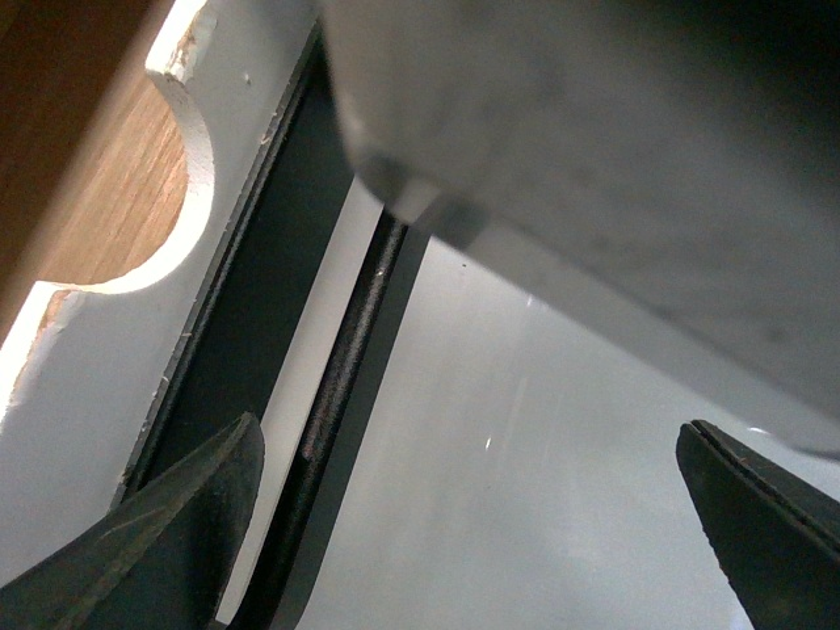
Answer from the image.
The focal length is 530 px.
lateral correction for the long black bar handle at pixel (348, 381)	2.2 centimetres left
